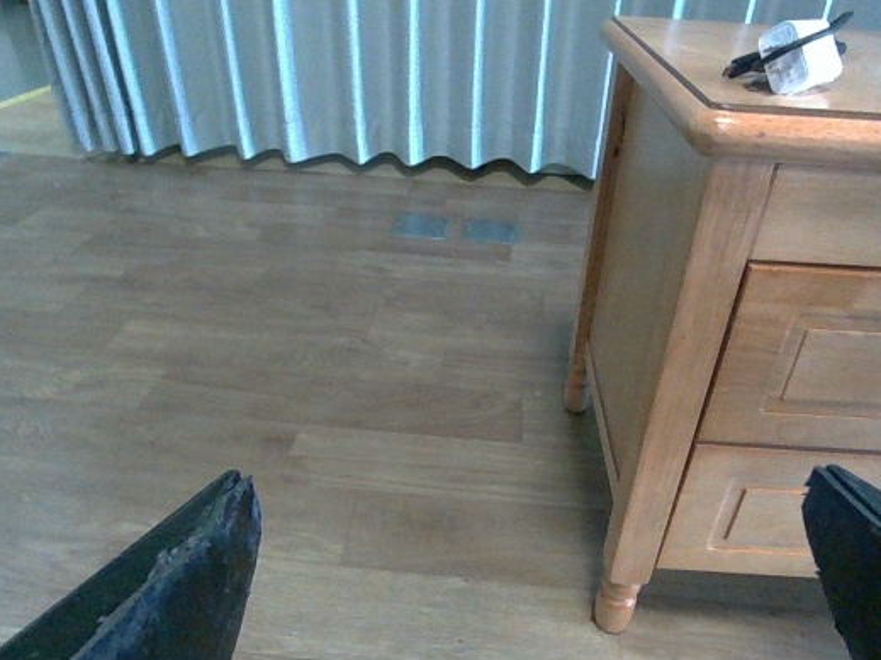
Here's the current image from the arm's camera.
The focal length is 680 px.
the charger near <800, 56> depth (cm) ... 38.2
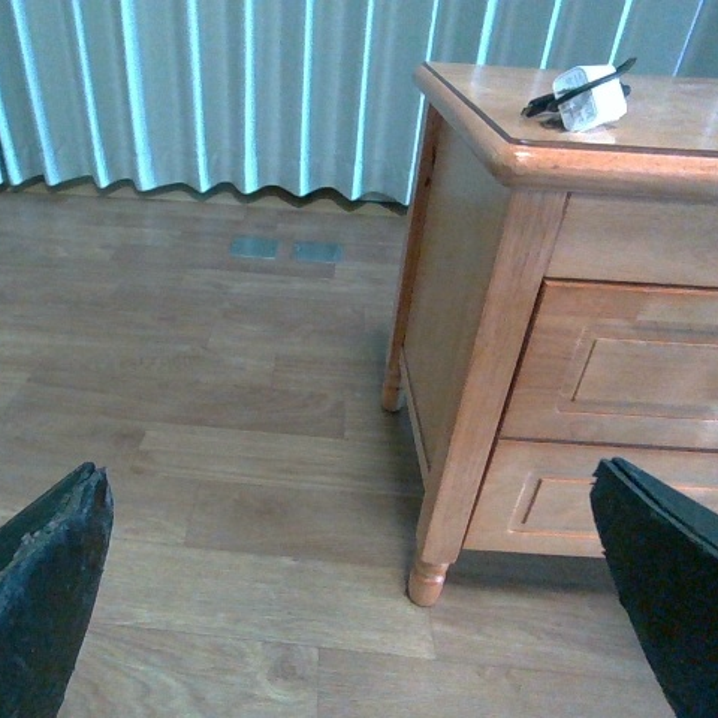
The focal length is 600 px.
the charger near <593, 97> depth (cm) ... 38.1
